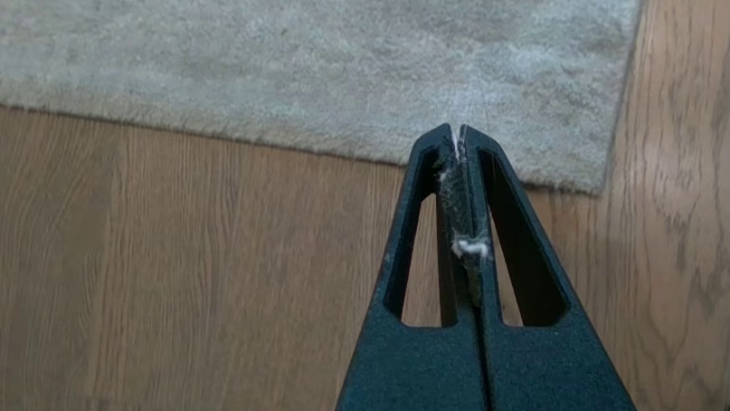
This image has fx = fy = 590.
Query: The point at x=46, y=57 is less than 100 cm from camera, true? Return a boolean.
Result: True
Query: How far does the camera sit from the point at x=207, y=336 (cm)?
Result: Approximately 61.7 cm
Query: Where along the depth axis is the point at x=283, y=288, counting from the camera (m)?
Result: Approximately 0.607 m
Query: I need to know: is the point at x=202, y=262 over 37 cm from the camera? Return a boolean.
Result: True
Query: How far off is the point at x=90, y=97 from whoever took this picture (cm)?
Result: Approximately 61.1 cm
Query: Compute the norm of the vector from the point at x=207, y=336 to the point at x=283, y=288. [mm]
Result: Approximately 93 mm
